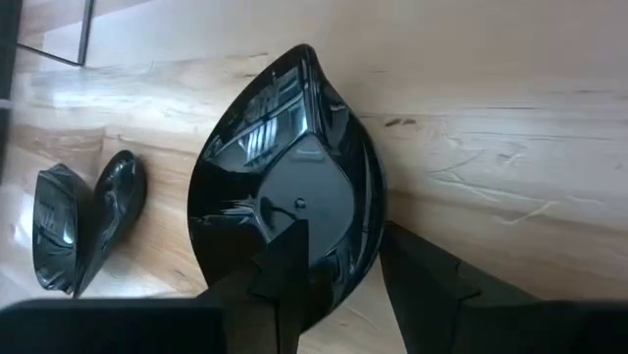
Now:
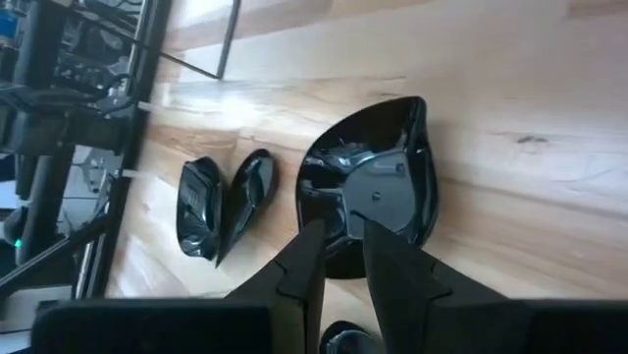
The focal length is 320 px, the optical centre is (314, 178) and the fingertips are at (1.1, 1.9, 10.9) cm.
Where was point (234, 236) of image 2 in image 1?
[96, 261]
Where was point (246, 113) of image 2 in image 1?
[111, 107]
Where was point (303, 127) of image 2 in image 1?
[170, 121]
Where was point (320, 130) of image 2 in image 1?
[189, 122]
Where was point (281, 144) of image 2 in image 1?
[148, 143]
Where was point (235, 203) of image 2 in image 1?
[95, 220]
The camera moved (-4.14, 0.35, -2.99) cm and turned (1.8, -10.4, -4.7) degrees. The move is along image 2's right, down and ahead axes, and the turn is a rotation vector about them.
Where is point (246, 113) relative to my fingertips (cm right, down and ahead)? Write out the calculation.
Same point in image 1: (111, 107)
Lens distortion: small
With the camera's turn undone = (111, 107) rotated by (-1.8, 10.4, 4.7) degrees = (191, 111)
Parallax in x = 191 - 246 = -55 px
Pixels from centre = 191 - 314 = -123 px
Depth = (focal length * move right - pixels from centre * move ahead) / parallax = (320 * (-4.14) - (-123) * (-2.99)) / (-55) = (-1324.8 - 367.77) / (-55) = -1692.57 / (-55) = 30.8 cm
Right of the camera = (x - centre x) * depth / focal length = (246 - 314) * 30.8 / 320 = -6.5 cm
Down from the camera = (y - centre y) * depth / focal length = (113 - 178) * 30.8 / 320 = -6.3 cm
From the fingertips = (right, down, depth) - fingertips = (-6.5, -6.3, 30.8) - (1.1, 1.9, 10.9) = (-7.6, -8.2, 19.9) cm
Between the fingers? no
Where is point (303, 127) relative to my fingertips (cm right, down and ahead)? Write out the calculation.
Same point in image 1: (170, 121)
Lens distortion: small
With the camera's turn undone = (170, 121) rotated by (-1.8, 10.4, 4.7) degrees = (240, 126)
Parallax in x = 240 - 303 = -63 px
Pixels from centre = 240 - 314 = -74 px
Depth = (focal length * move right - pixels from centre * move ahead) / parallax = (320 * (-4.14) - (-74) * (-2.99)) / (-63) = (-1324.8 - 221.26) / (-63) = -1546.06 / (-63) = 24.5 cm
Right of the camera = (x - centre x) * depth / focal length = (303 - 314) * 24.5 / 320 = -0.8 cm
Down from the camera = (y - centre y) * depth / focal length = (127 - 178) * 24.5 / 320 = -3.9 cm
From the fingertips = (right, down, depth) - fingertips = (-0.8, -3.9, 24.5) - (1.1, 1.9, 10.9) = (-1.9, -5.8, 13.6) cm
Between the fingers? no
